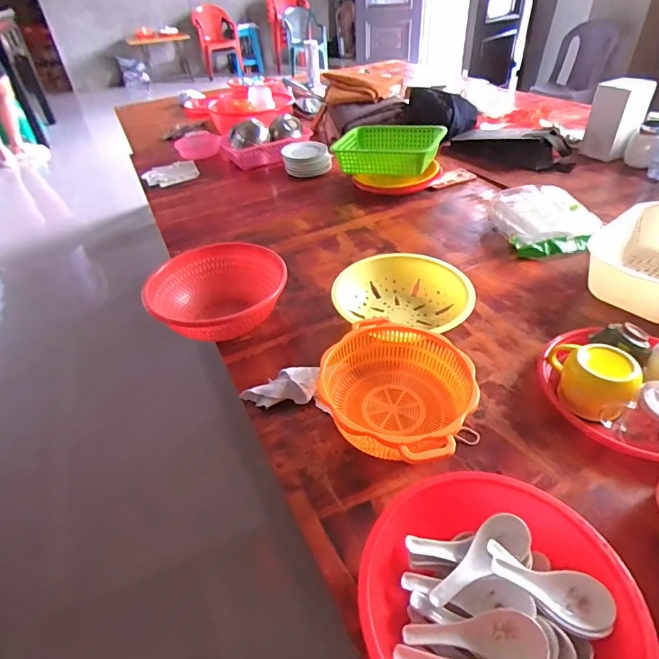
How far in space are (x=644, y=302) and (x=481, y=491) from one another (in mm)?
552

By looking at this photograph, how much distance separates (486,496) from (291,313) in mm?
516

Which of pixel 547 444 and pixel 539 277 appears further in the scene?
pixel 539 277

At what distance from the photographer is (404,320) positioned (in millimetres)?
839

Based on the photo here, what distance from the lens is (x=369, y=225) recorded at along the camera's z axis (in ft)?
3.776

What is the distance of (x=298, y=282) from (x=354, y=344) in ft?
1.002

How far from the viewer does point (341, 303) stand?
32.56 inches

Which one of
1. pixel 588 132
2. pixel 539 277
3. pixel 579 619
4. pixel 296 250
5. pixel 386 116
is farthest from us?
pixel 386 116

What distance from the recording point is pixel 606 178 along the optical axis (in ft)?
4.086

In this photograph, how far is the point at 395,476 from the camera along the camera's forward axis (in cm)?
57.7

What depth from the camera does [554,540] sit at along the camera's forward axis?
450 mm

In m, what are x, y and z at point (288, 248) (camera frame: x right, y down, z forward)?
(-0.102, -0.203, 1.081)

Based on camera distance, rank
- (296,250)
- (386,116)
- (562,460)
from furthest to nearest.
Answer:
1. (386,116)
2. (296,250)
3. (562,460)

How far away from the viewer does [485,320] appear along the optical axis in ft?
2.676

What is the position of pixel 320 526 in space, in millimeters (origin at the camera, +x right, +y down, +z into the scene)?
(-11, 244, 536)

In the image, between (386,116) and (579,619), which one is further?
(386,116)

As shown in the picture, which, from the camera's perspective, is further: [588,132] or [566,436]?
[588,132]

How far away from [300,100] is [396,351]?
1800 mm

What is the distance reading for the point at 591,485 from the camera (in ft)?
1.806

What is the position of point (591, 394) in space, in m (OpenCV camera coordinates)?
(0.361, 0.089, 0.596)

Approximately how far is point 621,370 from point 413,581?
0.398 m

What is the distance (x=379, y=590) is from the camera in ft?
1.449

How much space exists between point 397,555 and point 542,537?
0.504ft
